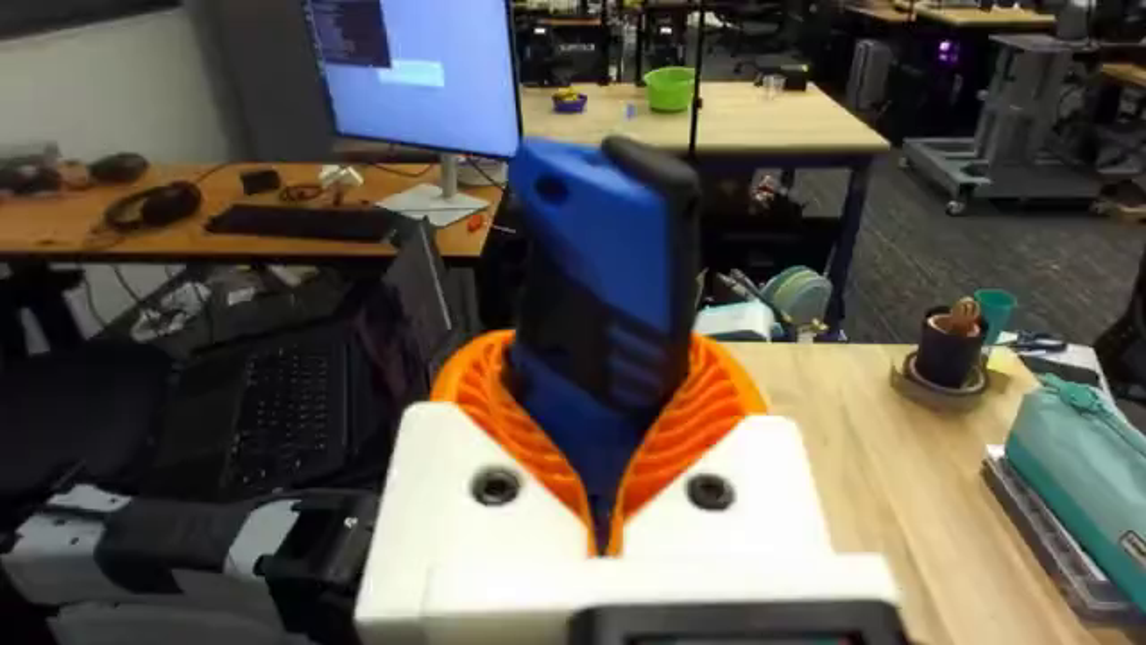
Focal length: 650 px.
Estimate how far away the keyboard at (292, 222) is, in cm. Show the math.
Physical size ≈ 44.2 cm
Edge pixels: (208, 220), (400, 226)
Size in pixels = √((400 - 208)² + (226 - 220)²) = 192 px
Distance from the camera = focal length · physical size / size in pixels = 650 · 44.2 / 192 = 149.6 cm
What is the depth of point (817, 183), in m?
4.024
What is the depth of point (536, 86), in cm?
281.7
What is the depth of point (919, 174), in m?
4.444
